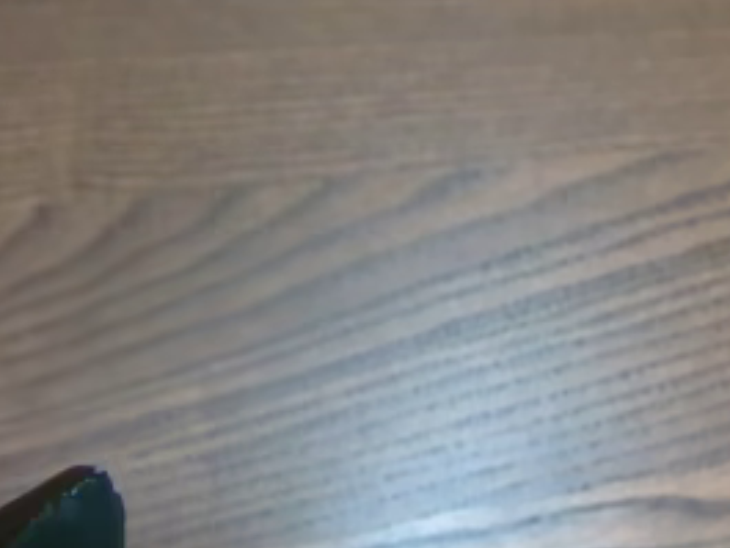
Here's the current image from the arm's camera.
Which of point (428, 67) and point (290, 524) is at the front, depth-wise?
Point (290, 524).

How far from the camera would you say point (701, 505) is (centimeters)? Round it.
About 29 centimeters.

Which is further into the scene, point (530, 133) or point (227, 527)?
Point (530, 133).

